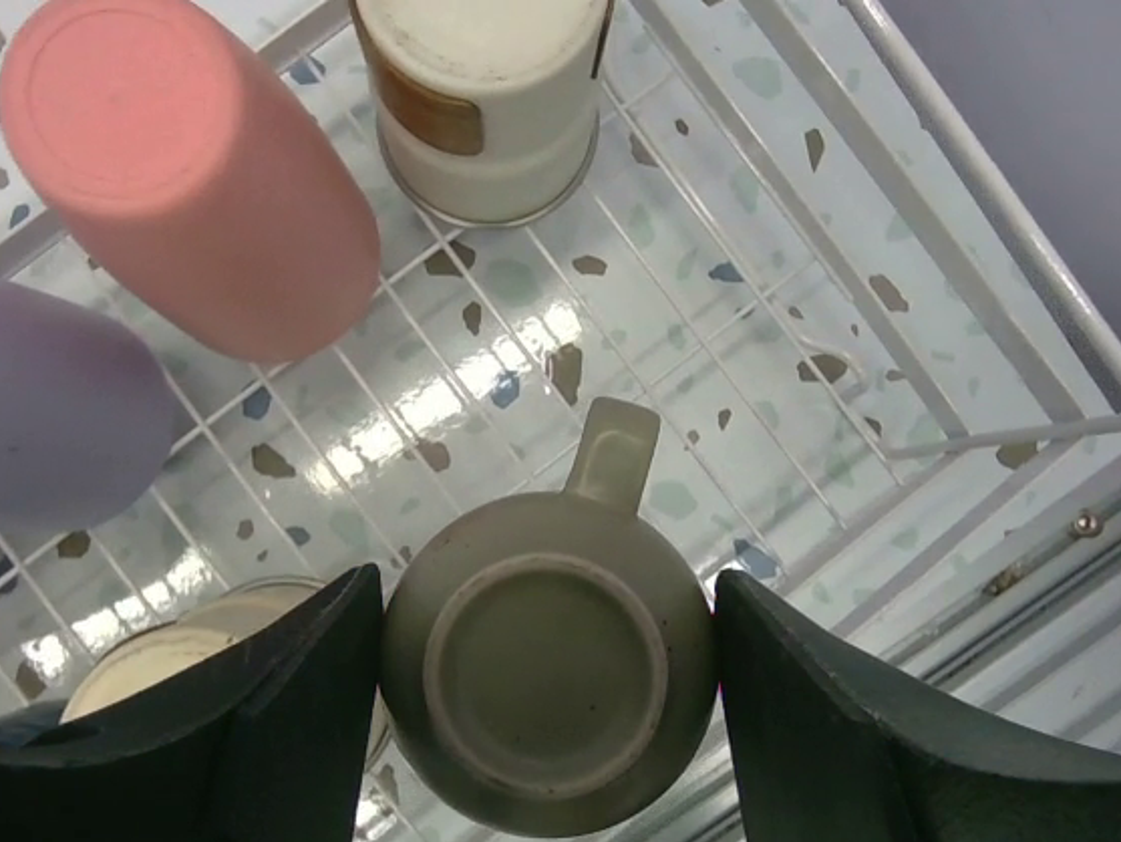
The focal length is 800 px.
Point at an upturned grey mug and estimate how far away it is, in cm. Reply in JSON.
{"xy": [546, 695], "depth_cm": 12.8}
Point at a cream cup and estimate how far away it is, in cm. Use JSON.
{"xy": [484, 91], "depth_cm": 19.5}
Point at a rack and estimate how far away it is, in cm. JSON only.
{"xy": [484, 385], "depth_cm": 32.3}
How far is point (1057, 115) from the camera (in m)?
0.31
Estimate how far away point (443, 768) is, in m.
0.13
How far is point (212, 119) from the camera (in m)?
0.17
